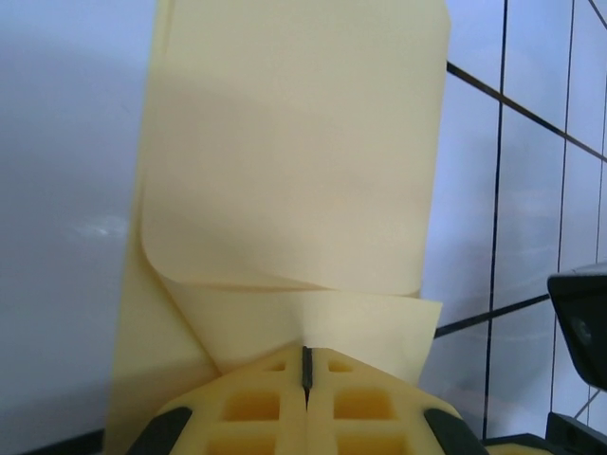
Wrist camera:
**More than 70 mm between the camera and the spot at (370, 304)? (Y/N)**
Y.

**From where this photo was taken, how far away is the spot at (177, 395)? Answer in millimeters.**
77 mm.

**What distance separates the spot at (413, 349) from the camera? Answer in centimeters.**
13.1 cm.

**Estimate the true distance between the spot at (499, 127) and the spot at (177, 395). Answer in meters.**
0.170 m.

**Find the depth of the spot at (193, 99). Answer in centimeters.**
7.6 cm.

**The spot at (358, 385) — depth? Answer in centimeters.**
7.2 cm.

